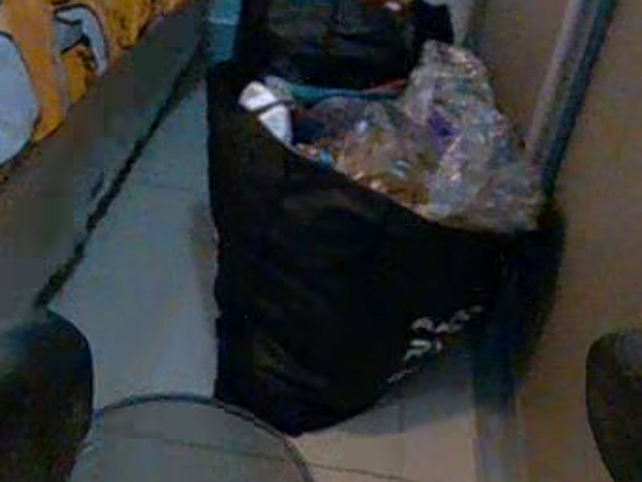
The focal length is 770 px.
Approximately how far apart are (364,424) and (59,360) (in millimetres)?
926

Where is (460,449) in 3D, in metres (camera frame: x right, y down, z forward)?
(0.174, 0.263, 0.966)

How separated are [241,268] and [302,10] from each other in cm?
51.8

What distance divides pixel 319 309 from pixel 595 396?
32.02 inches

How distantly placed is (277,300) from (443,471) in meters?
0.293

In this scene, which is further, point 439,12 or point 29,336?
point 439,12

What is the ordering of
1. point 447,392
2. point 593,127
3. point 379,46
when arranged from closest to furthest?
point 593,127, point 447,392, point 379,46

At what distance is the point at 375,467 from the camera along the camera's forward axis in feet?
3.069

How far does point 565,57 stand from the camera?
896 millimetres

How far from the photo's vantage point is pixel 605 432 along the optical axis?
0.333 ft

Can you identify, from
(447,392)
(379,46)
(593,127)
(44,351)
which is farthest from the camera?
(379,46)

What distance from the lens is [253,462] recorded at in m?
0.712

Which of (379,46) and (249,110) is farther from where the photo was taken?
(379,46)

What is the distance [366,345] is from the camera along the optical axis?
935mm

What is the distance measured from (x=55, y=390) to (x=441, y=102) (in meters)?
0.858

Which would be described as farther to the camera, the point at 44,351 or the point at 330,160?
the point at 330,160

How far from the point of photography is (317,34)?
1.234 meters

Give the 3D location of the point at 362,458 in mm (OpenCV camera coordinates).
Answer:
(50, 270, 943)

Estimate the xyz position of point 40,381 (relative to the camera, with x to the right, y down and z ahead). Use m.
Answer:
(-0.031, 0.015, 0.082)

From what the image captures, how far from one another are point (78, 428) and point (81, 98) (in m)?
1.012

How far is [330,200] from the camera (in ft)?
2.805

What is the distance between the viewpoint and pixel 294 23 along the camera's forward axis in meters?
1.251

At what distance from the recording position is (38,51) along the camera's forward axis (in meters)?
0.814
